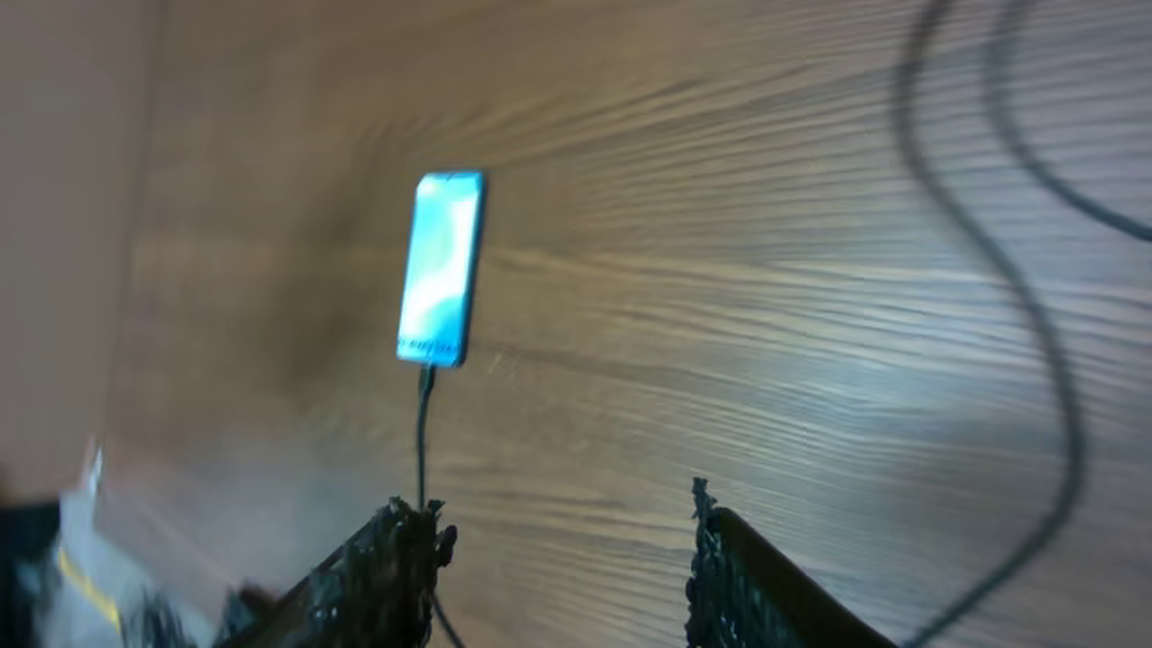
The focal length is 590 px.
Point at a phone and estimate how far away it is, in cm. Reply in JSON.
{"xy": [450, 189], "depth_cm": 48.6}
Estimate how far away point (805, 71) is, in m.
0.35
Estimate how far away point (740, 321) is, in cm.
35.4
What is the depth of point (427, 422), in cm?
48.8
